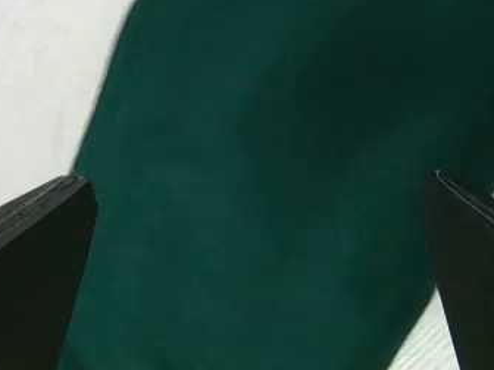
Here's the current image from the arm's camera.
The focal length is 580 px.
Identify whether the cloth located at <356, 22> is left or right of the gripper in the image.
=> right
